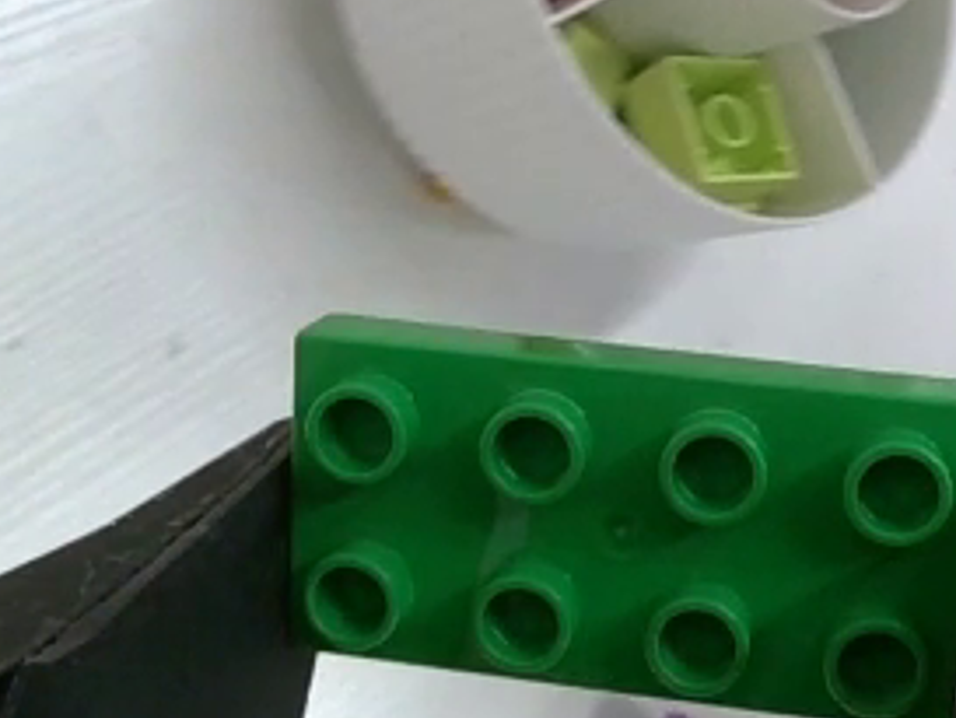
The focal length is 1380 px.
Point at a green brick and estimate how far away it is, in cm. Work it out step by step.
Location: (569, 509)
Opposite edges: (611, 688), (647, 350)
Size in pixels = sqrt((647 - 611)^2 + (688 - 350)^2) = 340 px
Physical size ≈ 3.2 cm
Distance from the camera = focal length * physical size / size in pixels = 1380 * 3.2 / 340 = 13.0 cm
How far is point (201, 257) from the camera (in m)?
0.318
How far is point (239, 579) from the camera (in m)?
0.117
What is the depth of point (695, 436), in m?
0.121
